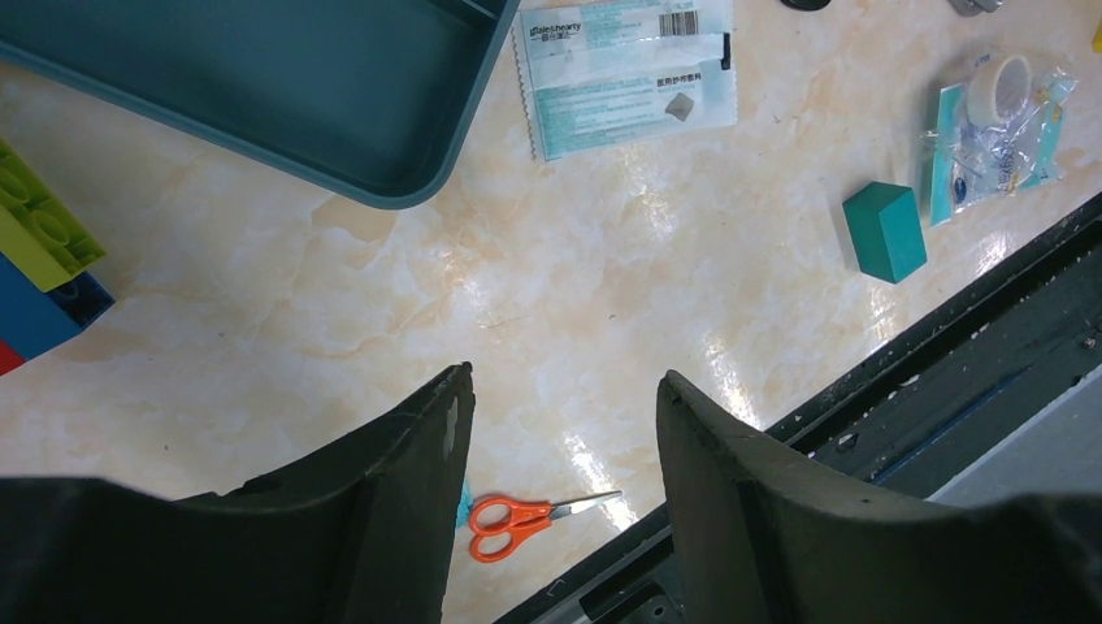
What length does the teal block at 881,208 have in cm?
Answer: about 5.8 centimetres
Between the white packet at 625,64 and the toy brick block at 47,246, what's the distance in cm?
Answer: about 22.1 centimetres
